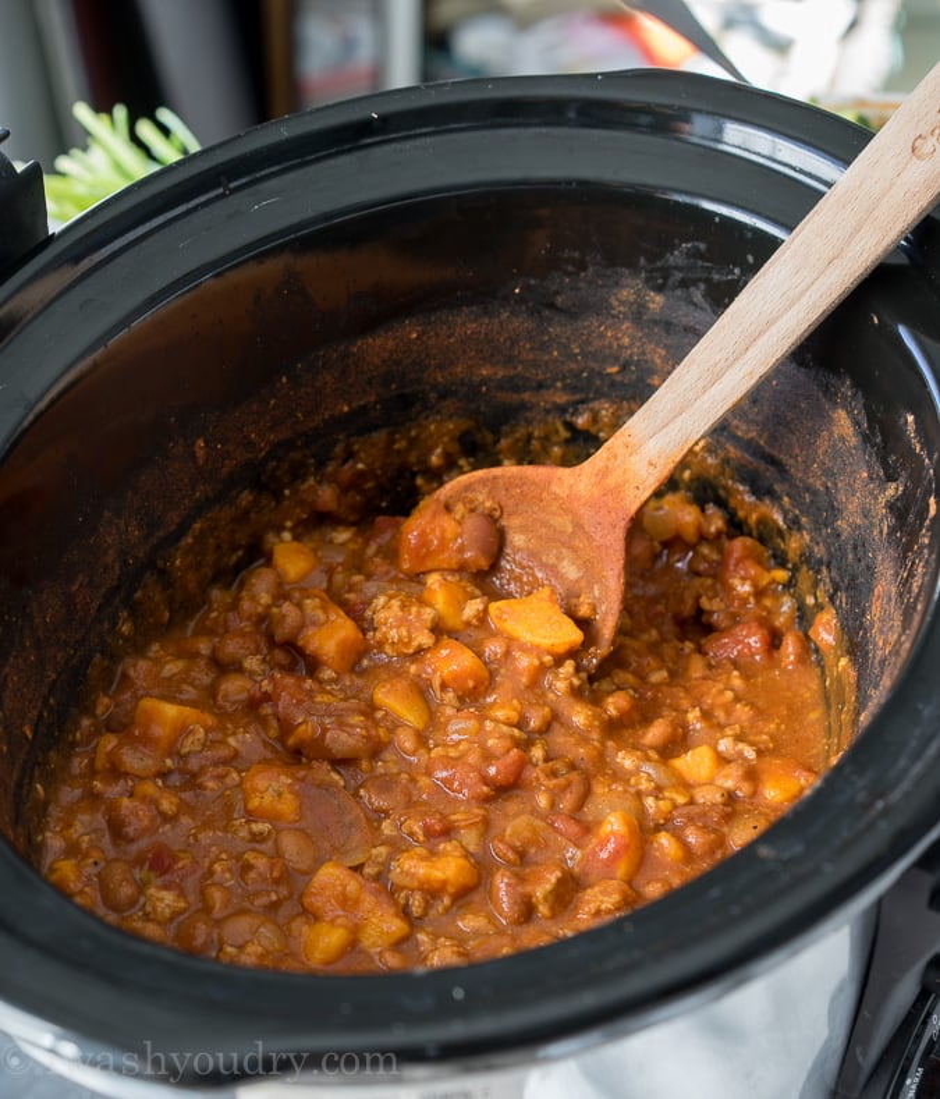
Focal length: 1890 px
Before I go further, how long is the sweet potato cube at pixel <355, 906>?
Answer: around 2.9 centimeters
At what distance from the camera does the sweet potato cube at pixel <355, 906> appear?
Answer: around 48.8 centimeters
